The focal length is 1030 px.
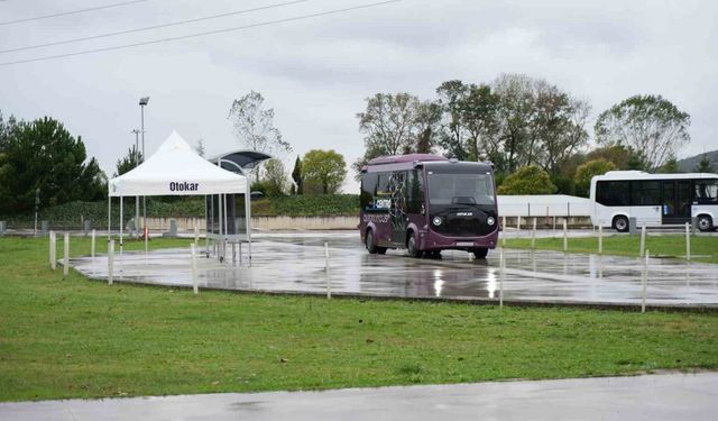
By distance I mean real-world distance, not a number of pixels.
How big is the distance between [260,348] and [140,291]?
334 inches

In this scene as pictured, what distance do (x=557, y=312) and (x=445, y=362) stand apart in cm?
502

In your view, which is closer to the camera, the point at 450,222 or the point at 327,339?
the point at 327,339

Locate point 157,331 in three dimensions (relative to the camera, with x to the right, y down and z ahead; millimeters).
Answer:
(-2636, 1586, 13453)

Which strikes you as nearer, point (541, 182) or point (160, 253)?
point (160, 253)

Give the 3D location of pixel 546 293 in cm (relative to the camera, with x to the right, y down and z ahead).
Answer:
(331, 146, 1808)

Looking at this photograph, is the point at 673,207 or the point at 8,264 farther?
the point at 673,207

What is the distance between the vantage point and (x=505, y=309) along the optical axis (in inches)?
635

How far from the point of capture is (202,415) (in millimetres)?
8297

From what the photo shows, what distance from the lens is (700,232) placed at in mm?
51250

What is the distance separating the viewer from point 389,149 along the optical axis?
261 feet

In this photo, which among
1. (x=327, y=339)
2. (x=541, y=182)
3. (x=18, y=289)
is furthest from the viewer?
(x=541, y=182)

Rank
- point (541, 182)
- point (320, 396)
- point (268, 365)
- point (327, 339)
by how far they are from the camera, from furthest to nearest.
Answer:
point (541, 182), point (327, 339), point (268, 365), point (320, 396)

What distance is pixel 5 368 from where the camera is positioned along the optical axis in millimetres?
10414

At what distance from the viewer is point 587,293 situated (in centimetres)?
1805

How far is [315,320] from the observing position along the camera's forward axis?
1469 centimetres

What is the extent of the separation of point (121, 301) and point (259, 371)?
7.75 metres

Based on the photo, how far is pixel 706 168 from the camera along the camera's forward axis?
79.3 m

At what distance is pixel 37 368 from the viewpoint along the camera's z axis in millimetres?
10461

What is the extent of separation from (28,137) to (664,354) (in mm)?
71942

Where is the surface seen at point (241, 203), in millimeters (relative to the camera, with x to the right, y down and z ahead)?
(-3469, -199, 30406)

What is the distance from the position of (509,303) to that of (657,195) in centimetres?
4241

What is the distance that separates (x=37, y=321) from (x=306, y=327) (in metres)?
3.89
